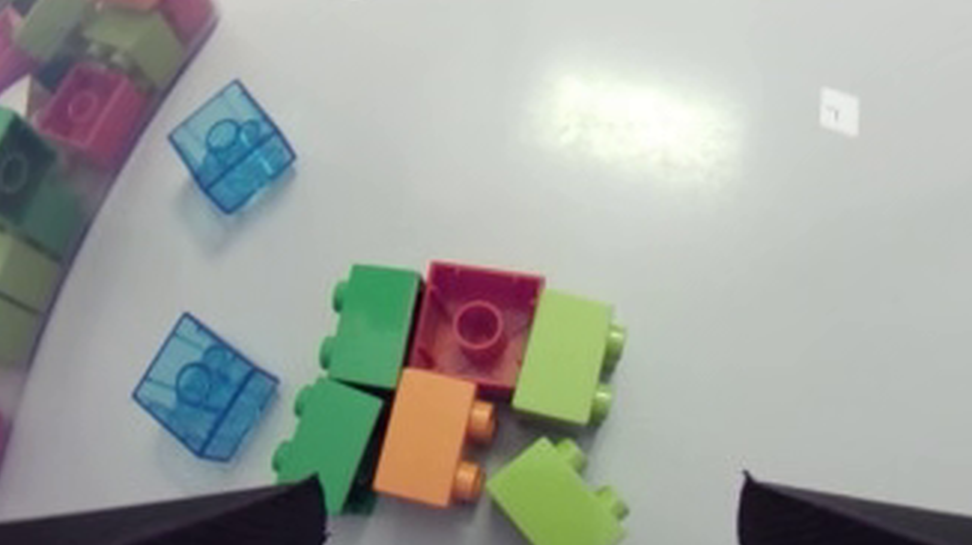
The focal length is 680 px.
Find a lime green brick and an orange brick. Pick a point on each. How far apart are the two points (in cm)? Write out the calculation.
Lime green brick: at (567, 516), depth ≈ 15.6 cm
Orange brick: at (442, 415), depth ≈ 16.4 cm
Difference in the image plane ≈ 3.8 cm
Depth difference = 16.4 - 15.6 = 0.8 cm
Total distance = sqrt(difference in the image plane^2 + depth difference^2) = sqrt(3.8^2 + 0.8^2) = 3.9 cm
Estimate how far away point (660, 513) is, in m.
0.185
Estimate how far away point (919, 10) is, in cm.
23.6
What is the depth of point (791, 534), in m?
0.093
